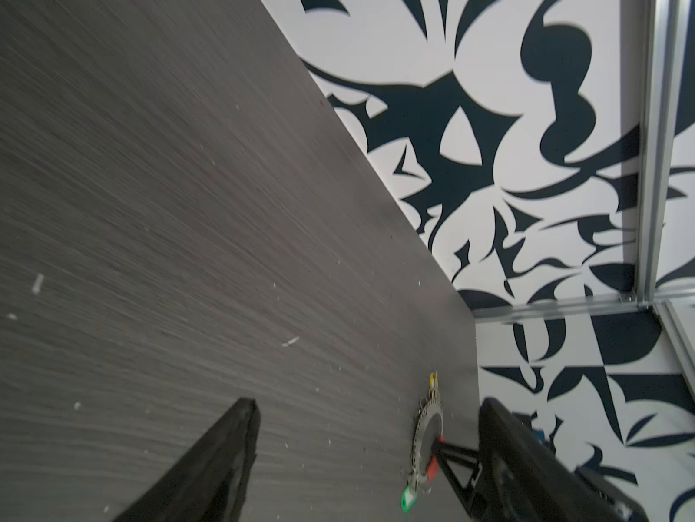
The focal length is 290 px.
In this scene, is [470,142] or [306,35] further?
[470,142]

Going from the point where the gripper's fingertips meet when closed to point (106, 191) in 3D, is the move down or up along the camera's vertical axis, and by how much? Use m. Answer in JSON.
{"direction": "up", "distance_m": 0.092}

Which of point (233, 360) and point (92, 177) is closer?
point (92, 177)

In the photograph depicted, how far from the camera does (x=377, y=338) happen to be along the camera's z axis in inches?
17.18

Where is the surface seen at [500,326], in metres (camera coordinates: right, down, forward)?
(0.486, 0.193, 0.898)

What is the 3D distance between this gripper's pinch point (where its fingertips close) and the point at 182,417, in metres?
0.182

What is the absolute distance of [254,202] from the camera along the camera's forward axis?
0.302 metres

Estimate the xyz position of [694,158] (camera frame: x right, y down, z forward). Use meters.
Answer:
(0.562, -0.154, 0.430)

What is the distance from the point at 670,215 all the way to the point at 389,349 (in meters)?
0.594

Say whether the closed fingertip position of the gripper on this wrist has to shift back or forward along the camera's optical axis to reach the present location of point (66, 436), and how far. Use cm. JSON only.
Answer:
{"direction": "forward", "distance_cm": 7.8}

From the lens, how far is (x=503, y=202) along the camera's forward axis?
581mm

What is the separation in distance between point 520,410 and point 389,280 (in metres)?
0.582

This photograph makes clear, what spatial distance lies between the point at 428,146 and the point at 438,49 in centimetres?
14.8

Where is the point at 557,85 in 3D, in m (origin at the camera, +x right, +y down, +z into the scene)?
(0.308, -0.240, 0.399)

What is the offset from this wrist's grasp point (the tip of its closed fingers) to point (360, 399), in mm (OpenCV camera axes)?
(14, 118, 285)

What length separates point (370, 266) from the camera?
1.509 ft

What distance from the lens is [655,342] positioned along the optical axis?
0.667 meters

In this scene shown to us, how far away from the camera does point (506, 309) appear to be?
35.02 inches

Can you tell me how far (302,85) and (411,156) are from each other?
0.232 m

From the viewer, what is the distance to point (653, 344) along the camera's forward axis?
2.186ft

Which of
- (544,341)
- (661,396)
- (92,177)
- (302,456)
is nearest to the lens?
(92,177)

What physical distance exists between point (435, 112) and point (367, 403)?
427mm

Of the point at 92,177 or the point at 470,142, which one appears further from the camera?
the point at 470,142

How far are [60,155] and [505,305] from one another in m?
0.982

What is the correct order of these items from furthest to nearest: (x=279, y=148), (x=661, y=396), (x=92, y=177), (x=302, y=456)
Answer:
(x=661, y=396) > (x=279, y=148) > (x=302, y=456) > (x=92, y=177)

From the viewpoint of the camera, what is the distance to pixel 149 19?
0.248m

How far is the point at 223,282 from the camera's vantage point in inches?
10.26
